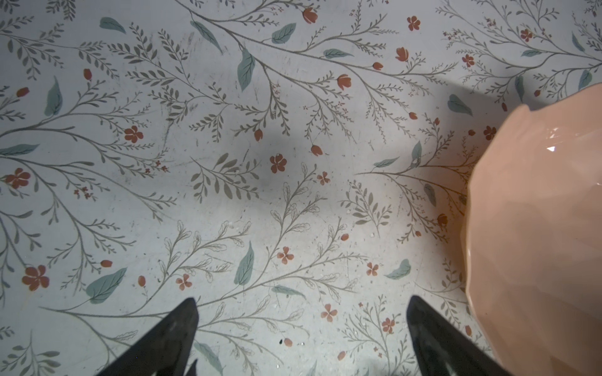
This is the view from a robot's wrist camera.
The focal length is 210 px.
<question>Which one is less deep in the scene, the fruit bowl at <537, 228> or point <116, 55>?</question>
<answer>point <116, 55></answer>
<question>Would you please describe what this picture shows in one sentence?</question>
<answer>A pale surface with a pattern of leafy stems and small reddish flowers is seen from above, with part of a peach-coloured, bowl-like object at the right and two dark, blurry gripper fingers at the bottom.</answer>
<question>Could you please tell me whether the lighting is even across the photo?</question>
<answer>No, the lighting is uneven, with the middle brighter than the darker corners.</answer>
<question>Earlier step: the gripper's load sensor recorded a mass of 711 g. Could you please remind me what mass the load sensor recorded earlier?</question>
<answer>711 g</answer>
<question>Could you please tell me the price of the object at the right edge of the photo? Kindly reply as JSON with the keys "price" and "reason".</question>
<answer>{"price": null, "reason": "The price can't be told from the photo."}</answer>
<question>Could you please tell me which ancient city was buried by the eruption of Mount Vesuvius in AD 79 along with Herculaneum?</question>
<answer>Pompeii</answer>
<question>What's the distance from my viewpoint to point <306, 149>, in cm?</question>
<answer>20</answer>
